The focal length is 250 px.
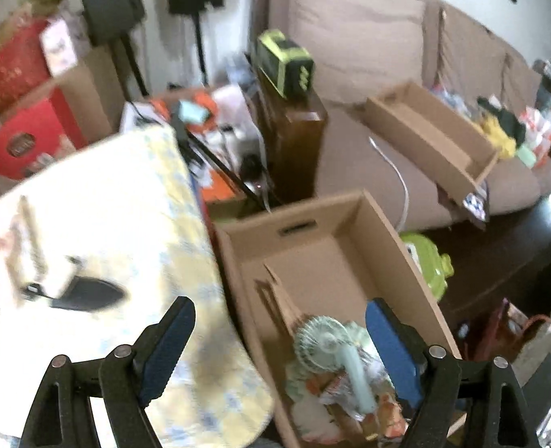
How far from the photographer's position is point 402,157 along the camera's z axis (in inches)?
22.55

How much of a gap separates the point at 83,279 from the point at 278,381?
0.289 m

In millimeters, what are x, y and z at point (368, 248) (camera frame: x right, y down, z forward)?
(158, 41, 401)

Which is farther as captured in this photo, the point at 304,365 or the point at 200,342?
the point at 304,365

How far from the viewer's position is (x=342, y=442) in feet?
0.816

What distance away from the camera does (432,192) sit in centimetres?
52.7

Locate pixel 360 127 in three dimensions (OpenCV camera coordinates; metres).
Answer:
(0.237, -0.272, 0.634)

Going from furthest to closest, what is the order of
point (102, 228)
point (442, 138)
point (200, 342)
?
1. point (442, 138)
2. point (102, 228)
3. point (200, 342)

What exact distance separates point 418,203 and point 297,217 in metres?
0.337

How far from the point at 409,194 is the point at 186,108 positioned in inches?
23.74

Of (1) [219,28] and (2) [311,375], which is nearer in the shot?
(2) [311,375]

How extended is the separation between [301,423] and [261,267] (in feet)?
0.878

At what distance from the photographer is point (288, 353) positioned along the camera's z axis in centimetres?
33.7

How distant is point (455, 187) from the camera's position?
19.27 inches

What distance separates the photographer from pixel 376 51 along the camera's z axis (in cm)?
60.2

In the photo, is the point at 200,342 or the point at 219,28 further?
the point at 219,28

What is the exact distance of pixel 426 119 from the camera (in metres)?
0.647

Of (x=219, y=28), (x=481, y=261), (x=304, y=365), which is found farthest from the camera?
(x=481, y=261)

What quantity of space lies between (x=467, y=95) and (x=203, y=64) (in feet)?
3.637

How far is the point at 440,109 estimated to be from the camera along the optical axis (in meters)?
0.583

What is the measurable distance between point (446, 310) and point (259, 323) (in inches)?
31.25

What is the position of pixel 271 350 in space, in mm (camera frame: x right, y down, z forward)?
(-6, 189, 340)

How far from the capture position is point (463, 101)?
601 mm
